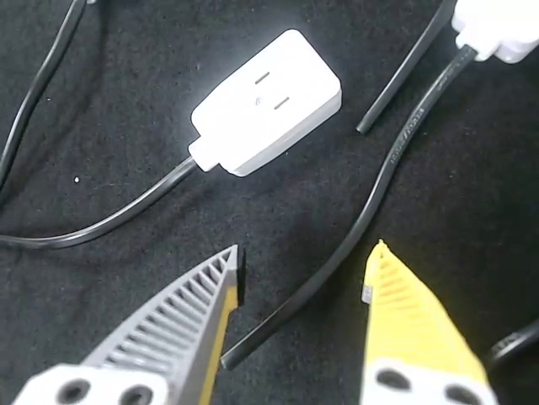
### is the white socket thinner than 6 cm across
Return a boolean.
true

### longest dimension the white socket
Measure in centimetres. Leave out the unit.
5.7

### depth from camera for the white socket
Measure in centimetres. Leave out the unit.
13.2

